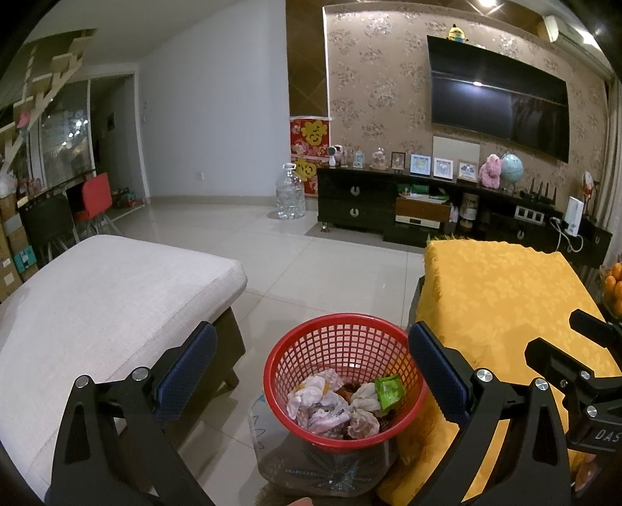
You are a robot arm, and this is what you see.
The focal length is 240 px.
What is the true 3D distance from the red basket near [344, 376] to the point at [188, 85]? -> 115.3 inches
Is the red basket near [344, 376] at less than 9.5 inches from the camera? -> no
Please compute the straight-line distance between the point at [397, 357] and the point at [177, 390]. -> 12.7 inches
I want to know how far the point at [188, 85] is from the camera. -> 73.3 inches
